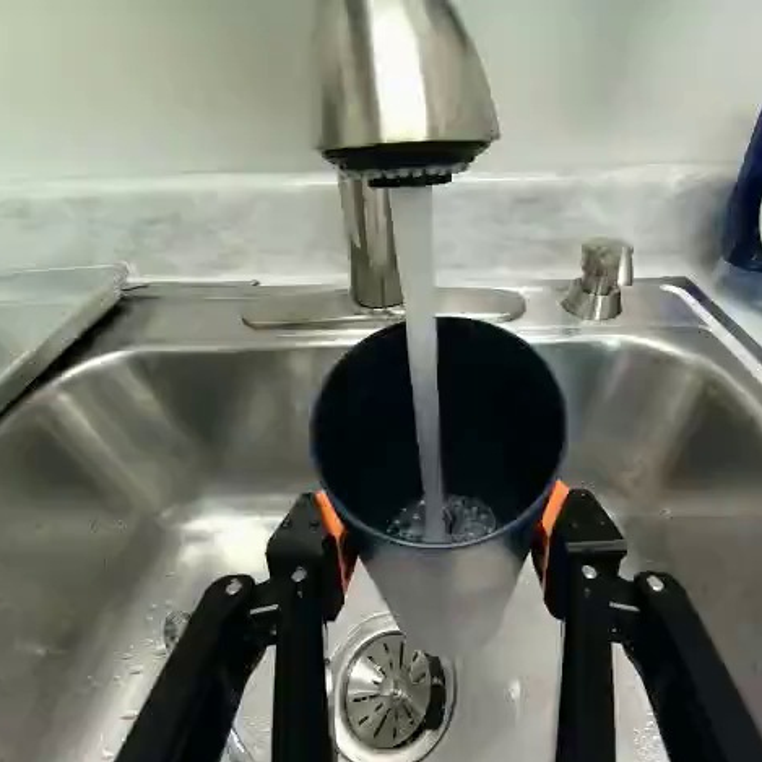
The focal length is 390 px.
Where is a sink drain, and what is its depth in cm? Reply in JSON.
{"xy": [389, 691], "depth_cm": 32.3}
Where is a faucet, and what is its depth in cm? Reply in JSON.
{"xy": [406, 83], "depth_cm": 9.0}
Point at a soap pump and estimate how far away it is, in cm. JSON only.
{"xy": [603, 277], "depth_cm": 31.6}
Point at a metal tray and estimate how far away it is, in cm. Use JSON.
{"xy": [4, 342], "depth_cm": 30.6}
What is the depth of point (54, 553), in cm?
26.7
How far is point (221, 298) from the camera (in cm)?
36.2
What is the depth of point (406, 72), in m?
0.090
